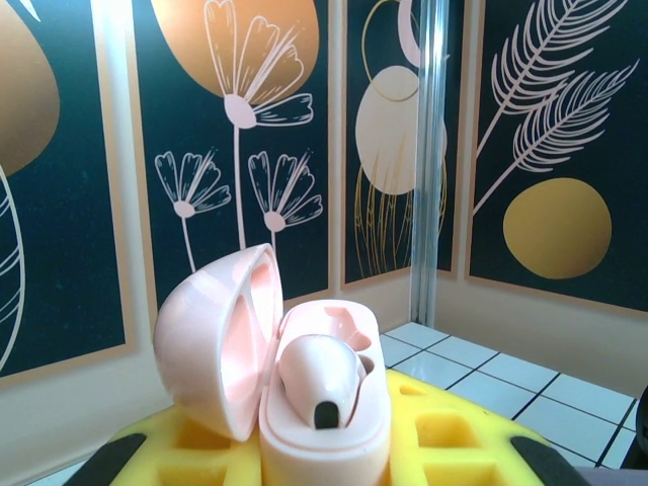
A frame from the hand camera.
Q: Straight-line distance, the spot at (481, 438) to the spot at (466, 179), in inches? Tell me briefly.
A: roughly 32.0in
Q: Straight-line distance, the spot at (313, 221) to the spot at (482, 379), in inches? Tell me briefly.
A: roughly 14.8in
Q: Straight-line distance, the spot at (307, 63) to the spot at (376, 260), in inches? Tell me briefly.
A: roughly 15.4in
Q: For this image, determine the depth of the spot at (376, 260). Use inches. Tell me briefly.
A: 32.0in, roughly.
Q: What depth does the camera see the spot at (313, 221) at, in inches? Answer in a sentence.
A: It's about 27.1in away.
